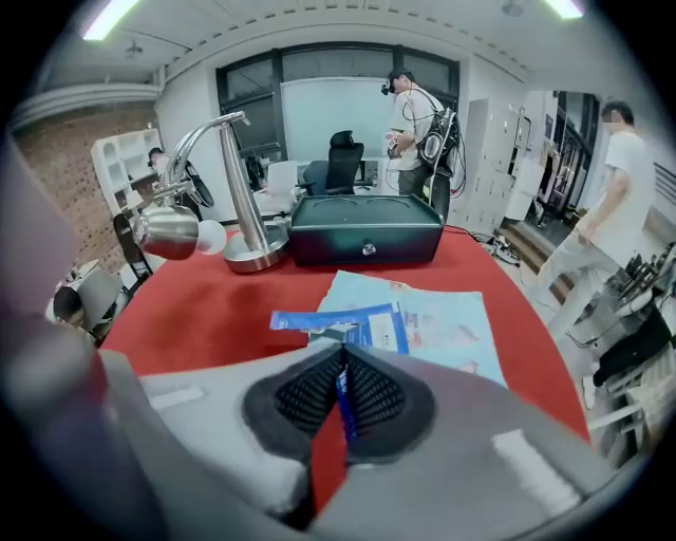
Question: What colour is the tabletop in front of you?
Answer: Red.

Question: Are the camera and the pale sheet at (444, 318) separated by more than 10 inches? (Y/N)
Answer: N

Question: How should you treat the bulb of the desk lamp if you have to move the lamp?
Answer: Avoid touching or knocking it.

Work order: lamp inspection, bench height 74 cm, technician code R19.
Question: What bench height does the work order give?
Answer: The work order gives a bench height of 74 cm.

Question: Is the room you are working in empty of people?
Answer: No, there are people standing in the room.

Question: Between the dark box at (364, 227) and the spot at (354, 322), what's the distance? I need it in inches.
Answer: Roughly 5.3 inches

